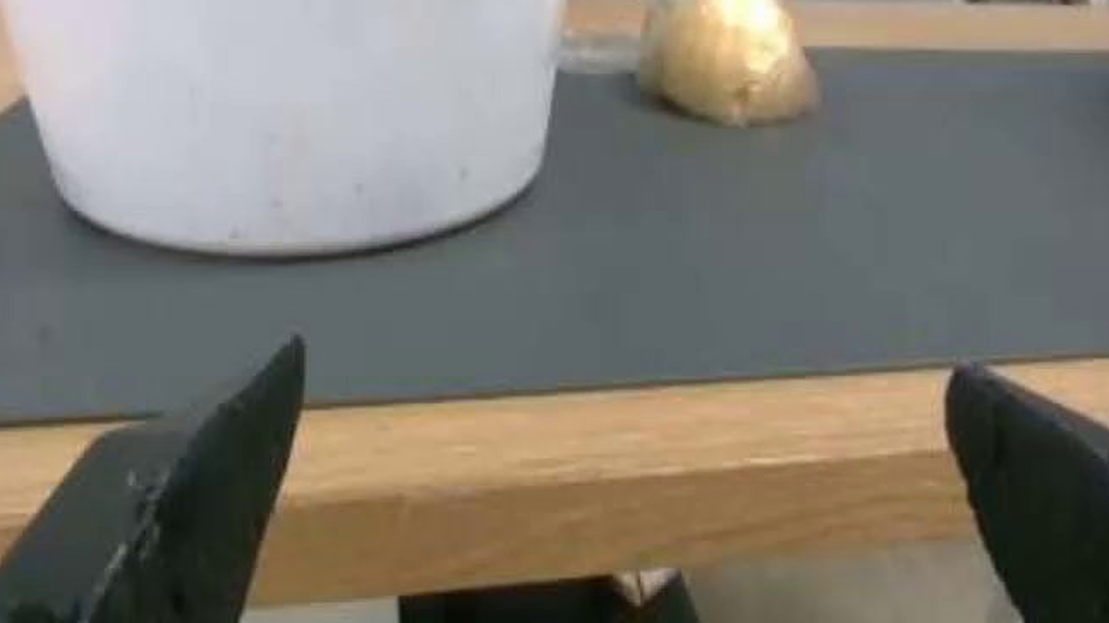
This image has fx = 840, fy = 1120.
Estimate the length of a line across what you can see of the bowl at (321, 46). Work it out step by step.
True size ≈ 18.5 cm
Opposite edges: (10, 35), (557, 56)
Size in pixels = √((557 − 10)² + (56 − 35)²) = 547 px
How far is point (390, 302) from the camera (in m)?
0.266
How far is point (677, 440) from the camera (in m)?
0.222
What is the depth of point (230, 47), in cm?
24.5
